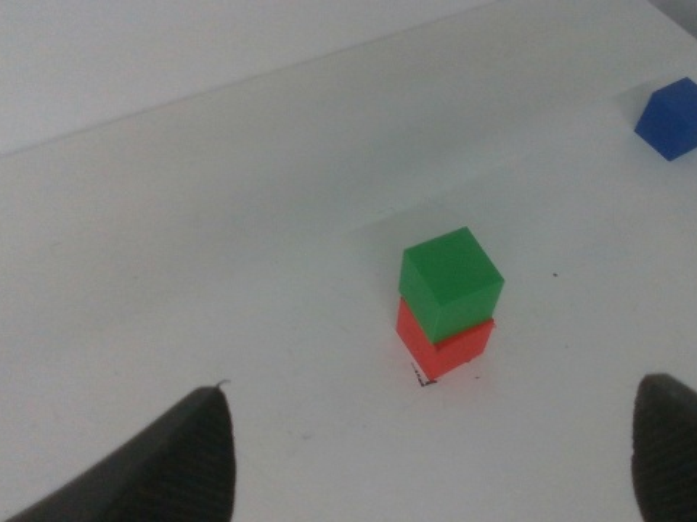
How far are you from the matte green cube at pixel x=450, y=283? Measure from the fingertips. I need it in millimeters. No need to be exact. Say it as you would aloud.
three hundred three millimetres
